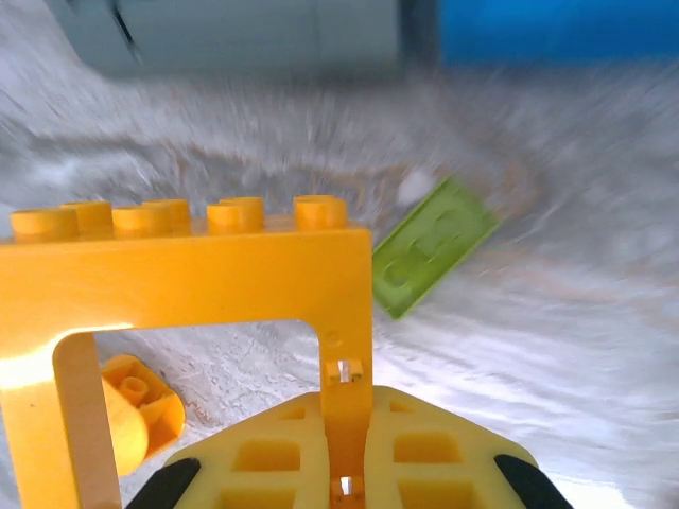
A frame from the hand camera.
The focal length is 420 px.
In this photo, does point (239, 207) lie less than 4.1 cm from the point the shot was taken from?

no

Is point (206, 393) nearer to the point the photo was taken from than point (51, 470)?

no

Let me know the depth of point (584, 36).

roughly 15.0 cm

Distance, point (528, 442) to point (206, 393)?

roughly 16.4 cm

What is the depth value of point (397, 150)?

roughly 20.5 cm

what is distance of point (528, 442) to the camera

roughly 18.5 cm

